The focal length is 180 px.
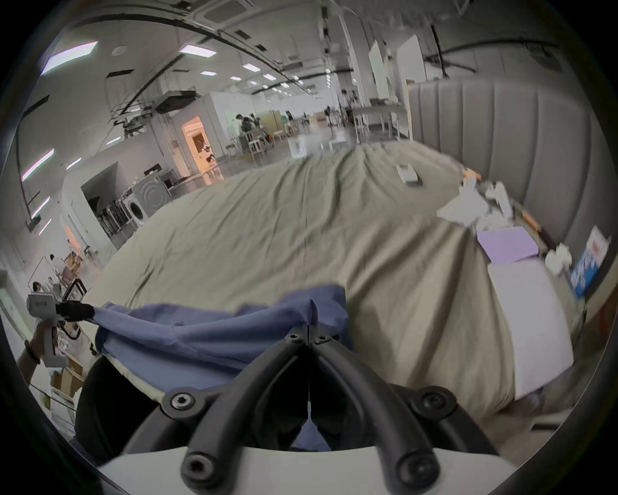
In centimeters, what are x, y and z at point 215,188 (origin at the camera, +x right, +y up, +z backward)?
(-55.3, 35.0, -95.3)

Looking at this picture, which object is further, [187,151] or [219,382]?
[187,151]

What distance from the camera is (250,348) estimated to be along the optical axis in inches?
6.35

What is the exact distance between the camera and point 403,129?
9.038 ft

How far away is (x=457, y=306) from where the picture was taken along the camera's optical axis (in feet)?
0.601

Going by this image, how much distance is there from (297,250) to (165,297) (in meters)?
0.333

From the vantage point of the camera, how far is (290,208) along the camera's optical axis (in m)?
0.483

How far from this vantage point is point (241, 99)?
17.497ft

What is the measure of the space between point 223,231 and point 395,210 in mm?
453

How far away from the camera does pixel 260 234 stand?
42.3cm

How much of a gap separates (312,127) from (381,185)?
7.222 meters

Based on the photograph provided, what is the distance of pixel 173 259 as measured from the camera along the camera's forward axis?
44.8 cm

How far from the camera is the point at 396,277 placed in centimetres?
24.8

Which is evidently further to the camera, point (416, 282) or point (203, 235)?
point (203, 235)

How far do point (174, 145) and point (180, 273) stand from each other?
28.239 feet

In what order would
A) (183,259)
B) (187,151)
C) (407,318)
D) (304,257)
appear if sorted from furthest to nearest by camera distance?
(187,151) → (183,259) → (304,257) → (407,318)

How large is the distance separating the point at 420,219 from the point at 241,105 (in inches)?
319.58

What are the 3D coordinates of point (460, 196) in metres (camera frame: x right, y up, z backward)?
(0.389, 0.131, -0.352)

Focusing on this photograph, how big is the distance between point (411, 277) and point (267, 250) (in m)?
0.269

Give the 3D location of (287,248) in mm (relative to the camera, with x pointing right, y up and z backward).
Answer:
(-42, -3, -358)

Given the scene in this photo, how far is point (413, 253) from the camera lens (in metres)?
0.271

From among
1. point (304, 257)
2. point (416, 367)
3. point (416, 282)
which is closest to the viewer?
point (416, 367)

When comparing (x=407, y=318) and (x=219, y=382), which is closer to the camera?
(x=219, y=382)
